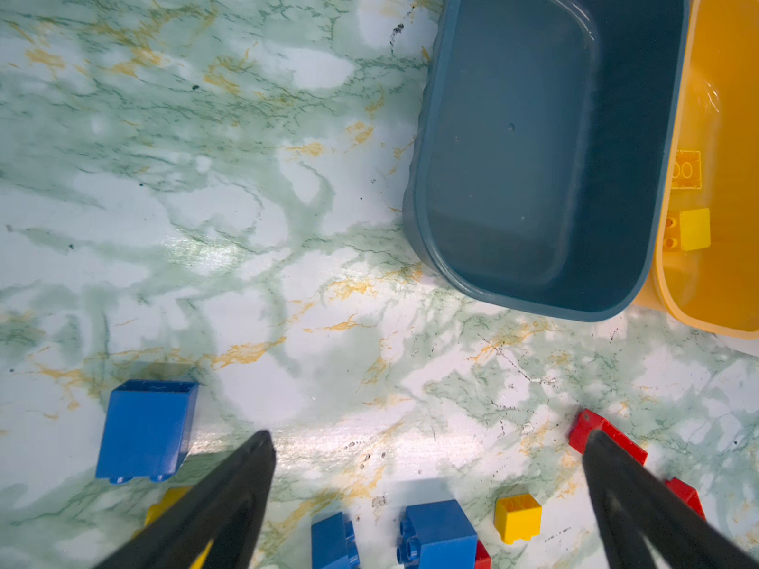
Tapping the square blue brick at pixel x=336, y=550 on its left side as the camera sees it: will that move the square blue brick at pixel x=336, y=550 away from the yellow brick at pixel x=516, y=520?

no

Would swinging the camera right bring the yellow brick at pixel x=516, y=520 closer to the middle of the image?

yes

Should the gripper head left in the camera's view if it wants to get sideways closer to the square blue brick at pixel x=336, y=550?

yes

